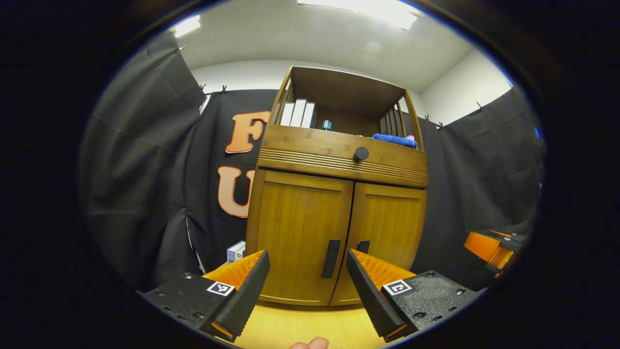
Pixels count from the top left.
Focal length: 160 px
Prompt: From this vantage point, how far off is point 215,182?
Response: 816 mm.

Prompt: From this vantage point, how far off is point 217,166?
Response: 817 mm.

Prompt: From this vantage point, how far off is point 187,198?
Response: 743 mm.

